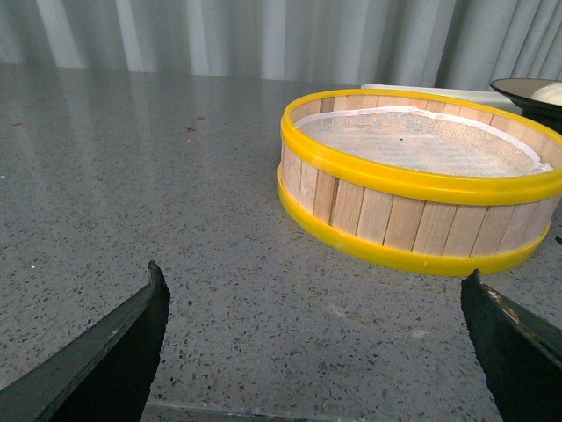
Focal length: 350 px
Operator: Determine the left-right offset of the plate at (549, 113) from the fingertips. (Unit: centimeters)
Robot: 25.4 centimeters right, roughly.
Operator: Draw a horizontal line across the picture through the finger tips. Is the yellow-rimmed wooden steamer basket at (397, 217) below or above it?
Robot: The yellow-rimmed wooden steamer basket at (397, 217) appears above the finger tips in the picture.
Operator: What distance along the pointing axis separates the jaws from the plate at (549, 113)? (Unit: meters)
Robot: Approx. 0.265 meters.
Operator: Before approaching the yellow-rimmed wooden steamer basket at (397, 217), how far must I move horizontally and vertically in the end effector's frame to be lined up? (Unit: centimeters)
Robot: Shift 6.1 centimeters right and 3.7 centimeters down.
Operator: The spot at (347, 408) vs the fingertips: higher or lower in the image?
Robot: In the image, the spot at (347, 408) appears lower than the fingertips.
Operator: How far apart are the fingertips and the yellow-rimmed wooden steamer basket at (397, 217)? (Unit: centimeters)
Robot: Estimated at 12.6 centimeters.
